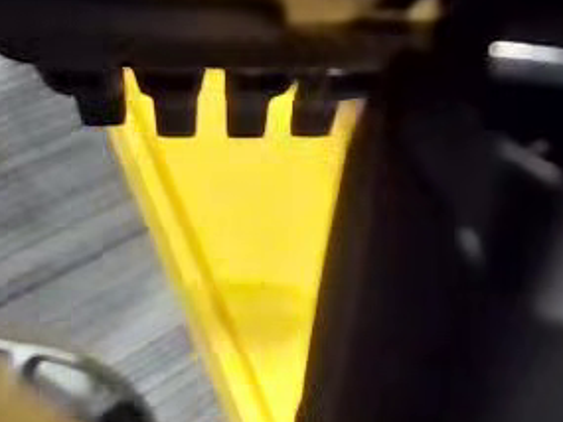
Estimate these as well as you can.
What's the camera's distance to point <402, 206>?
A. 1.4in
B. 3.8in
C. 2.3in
C.
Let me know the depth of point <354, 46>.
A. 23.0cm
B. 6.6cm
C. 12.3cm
B.
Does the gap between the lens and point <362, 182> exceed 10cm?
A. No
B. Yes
A.
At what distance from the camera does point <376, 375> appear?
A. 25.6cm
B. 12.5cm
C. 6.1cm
C.
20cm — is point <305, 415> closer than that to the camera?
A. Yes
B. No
A.
